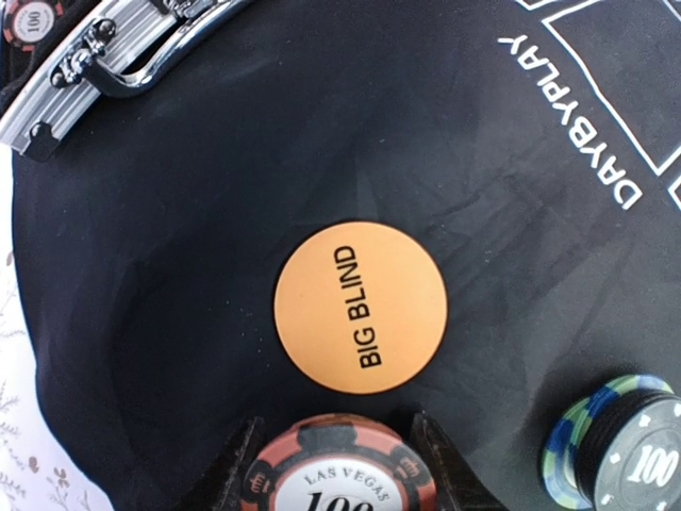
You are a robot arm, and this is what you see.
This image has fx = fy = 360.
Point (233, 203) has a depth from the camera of 11.3 cm.
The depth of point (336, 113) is 11.2 cm.
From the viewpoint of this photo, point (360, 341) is 9.8 cm away.
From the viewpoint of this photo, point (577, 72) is 10.1 cm away.
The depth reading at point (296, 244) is 10.7 cm.
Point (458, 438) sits 9.1 cm from the camera.
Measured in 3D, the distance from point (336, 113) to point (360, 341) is 7.1 cm.
